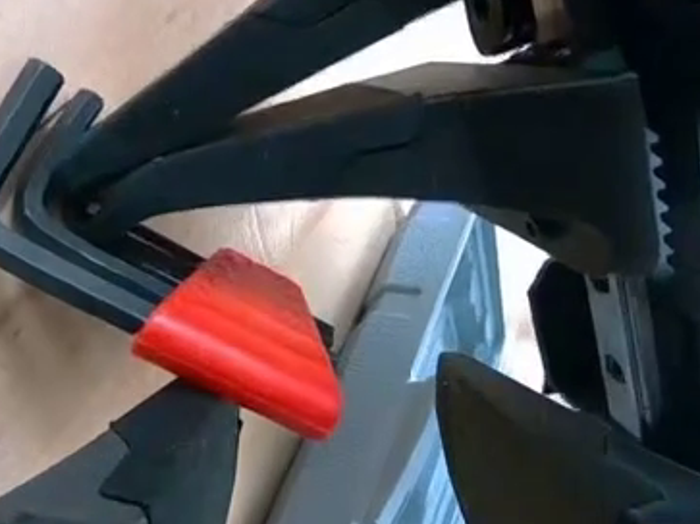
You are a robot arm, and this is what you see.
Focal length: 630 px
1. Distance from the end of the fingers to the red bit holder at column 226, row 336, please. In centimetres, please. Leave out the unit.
2.3
